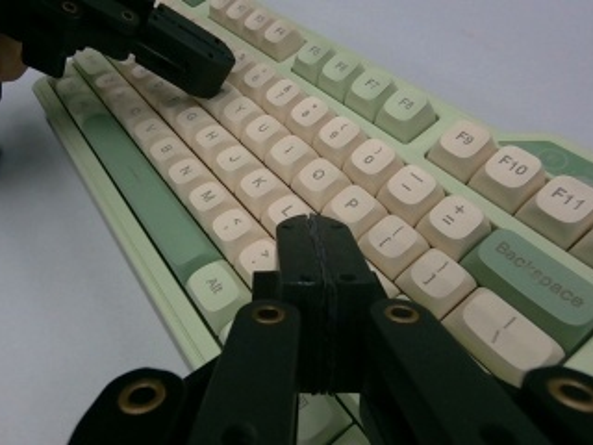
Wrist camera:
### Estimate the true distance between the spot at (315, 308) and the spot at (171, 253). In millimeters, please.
87 millimeters

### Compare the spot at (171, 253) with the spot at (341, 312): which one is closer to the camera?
The spot at (341, 312)

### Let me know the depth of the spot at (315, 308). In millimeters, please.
76 millimeters

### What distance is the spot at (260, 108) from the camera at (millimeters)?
183 millimeters

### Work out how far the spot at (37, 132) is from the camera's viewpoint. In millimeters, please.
248 millimeters

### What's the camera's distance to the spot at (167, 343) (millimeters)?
155 millimeters

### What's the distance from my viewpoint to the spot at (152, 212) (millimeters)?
160 millimeters

